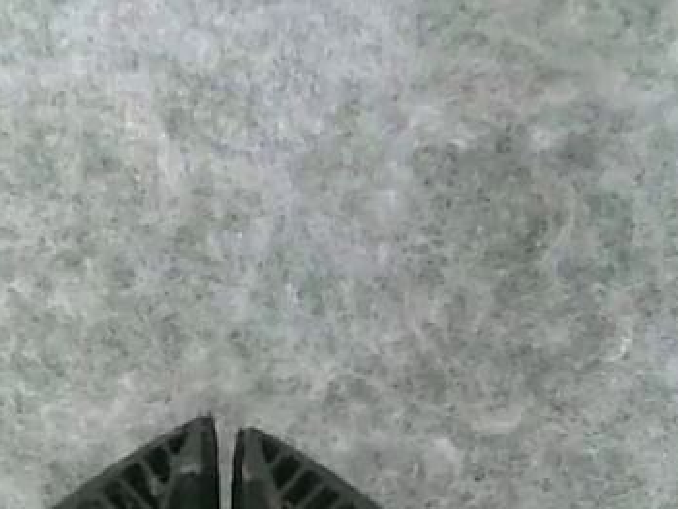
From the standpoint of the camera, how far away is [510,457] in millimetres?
143

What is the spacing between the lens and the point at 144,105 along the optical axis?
13.9cm

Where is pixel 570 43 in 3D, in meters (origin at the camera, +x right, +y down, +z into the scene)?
(0.039, -0.036, 0.154)

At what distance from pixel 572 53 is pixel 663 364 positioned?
5.5cm

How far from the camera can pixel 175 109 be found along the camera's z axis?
140mm

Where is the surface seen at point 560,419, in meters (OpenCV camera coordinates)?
(0.037, 0.027, 0.145)

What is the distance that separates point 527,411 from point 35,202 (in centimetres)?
8.6

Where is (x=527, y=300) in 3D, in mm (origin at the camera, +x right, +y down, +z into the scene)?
(31, 8, 147)

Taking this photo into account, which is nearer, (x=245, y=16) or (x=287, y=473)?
(x=287, y=473)

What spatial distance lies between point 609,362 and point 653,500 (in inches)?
0.95

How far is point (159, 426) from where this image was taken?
0.132 meters

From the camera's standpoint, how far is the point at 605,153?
0.153 metres

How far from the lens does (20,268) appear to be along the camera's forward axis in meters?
0.132

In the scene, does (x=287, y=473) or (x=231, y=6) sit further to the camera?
(x=231, y=6)

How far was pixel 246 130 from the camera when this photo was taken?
142 mm

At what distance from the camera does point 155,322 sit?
5.30 inches

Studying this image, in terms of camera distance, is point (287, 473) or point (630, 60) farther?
point (630, 60)

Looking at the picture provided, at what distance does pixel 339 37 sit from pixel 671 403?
83mm

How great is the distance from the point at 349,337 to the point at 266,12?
5.5 cm

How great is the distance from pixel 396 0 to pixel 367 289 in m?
0.049

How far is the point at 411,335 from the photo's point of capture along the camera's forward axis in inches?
5.60
